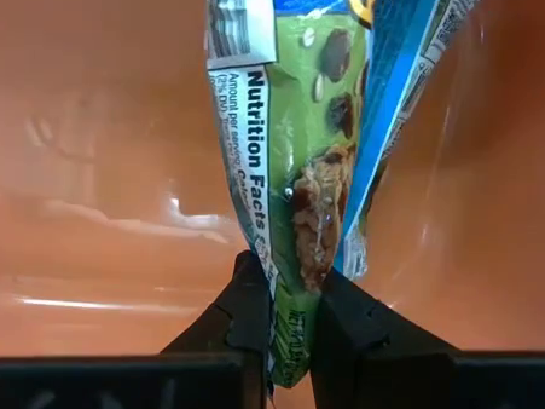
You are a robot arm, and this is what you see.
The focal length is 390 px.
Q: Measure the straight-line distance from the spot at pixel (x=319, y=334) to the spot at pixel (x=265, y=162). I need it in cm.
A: 3.6 cm
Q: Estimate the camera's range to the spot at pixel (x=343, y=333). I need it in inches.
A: 2.6 in
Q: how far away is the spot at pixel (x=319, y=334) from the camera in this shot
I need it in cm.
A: 8.0 cm
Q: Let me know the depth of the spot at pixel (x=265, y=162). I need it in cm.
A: 7.3 cm
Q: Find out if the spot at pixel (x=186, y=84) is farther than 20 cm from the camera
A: No
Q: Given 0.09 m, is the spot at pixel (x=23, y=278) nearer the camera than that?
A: No
